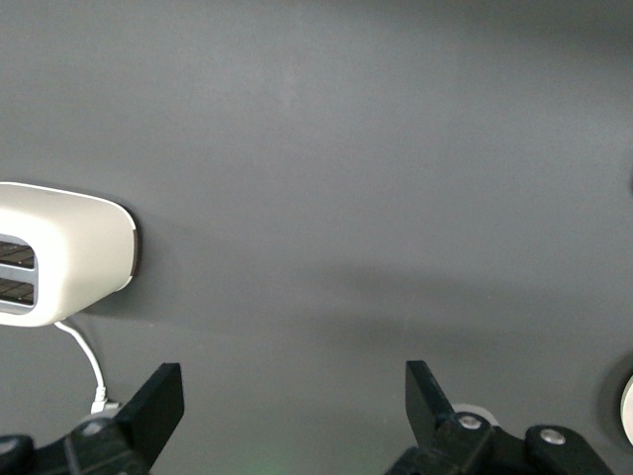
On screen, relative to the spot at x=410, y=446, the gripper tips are higher.
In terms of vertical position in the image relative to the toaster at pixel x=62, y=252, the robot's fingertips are further down.
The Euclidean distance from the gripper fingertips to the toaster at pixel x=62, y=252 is 36 cm.
